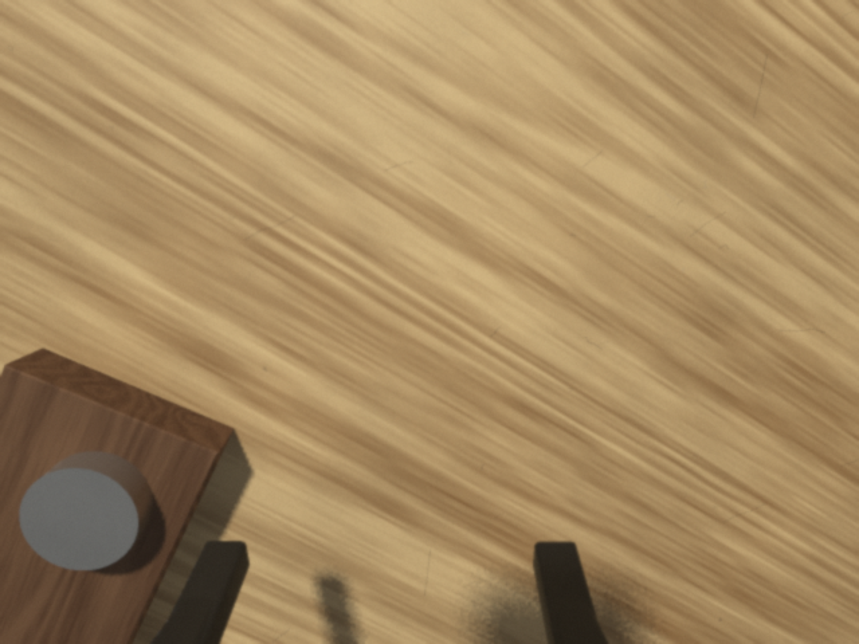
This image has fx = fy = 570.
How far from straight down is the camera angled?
about 13°
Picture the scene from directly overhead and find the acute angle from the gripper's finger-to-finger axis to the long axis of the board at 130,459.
about 62°
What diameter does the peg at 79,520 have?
about 30 millimetres
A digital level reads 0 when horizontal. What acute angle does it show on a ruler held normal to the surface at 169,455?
about 90°
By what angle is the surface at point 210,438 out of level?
about 90°
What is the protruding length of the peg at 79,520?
about 10 millimetres
